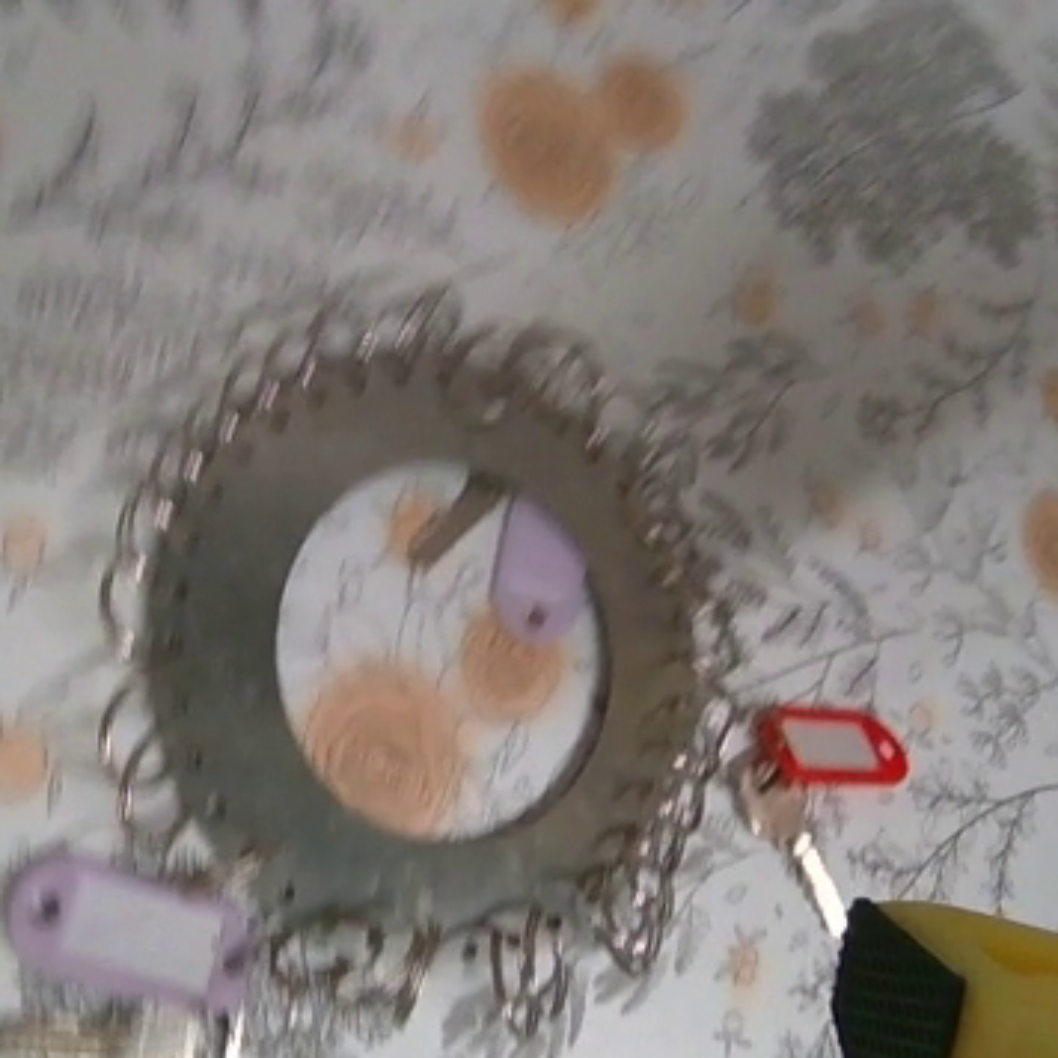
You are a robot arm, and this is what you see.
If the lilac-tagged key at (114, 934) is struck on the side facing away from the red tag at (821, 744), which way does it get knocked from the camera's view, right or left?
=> Right.
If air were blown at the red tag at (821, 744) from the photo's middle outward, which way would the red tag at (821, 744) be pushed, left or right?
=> Right.
